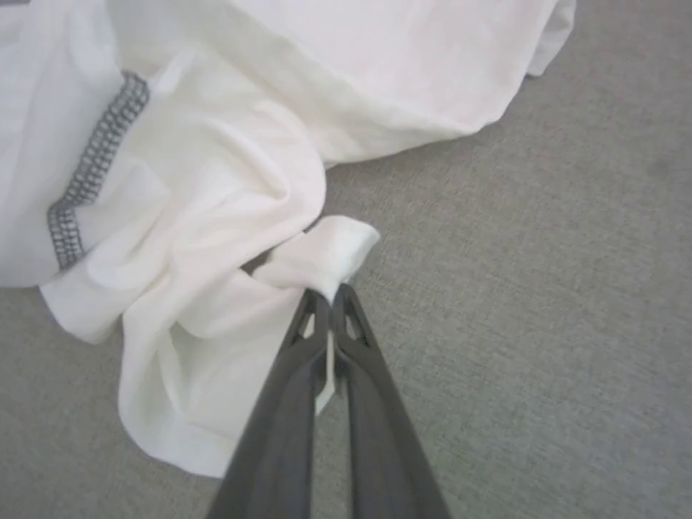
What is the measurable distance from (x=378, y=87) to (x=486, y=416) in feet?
0.483

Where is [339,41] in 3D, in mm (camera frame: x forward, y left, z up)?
(174, 3, 109)

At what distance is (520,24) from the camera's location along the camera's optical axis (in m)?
0.177

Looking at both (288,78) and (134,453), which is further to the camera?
(288,78)

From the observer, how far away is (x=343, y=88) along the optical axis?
153mm

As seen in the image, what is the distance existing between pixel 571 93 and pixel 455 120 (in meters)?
0.056

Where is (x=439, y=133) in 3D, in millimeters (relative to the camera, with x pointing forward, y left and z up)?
(161, -42, 56)

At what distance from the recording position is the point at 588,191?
146mm

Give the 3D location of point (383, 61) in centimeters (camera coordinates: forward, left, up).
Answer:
(17.4, -1.8, 9.7)

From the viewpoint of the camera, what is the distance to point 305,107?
0.525 feet

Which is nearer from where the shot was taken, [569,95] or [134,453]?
[134,453]

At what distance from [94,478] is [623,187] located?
229 mm

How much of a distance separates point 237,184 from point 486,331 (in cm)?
11.4

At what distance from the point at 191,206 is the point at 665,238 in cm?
18.6

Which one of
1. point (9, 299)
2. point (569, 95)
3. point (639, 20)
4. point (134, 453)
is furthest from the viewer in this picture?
point (639, 20)

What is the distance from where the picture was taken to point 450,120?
6.41 inches

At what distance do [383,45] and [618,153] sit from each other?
0.381 feet

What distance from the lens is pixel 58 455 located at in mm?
118

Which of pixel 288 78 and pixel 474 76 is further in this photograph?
pixel 474 76

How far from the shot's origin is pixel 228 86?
15.4 centimetres

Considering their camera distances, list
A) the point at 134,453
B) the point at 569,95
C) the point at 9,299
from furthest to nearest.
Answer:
the point at 569,95 > the point at 9,299 > the point at 134,453

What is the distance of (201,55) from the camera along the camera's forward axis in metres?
0.149

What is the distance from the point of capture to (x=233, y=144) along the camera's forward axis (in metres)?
0.148
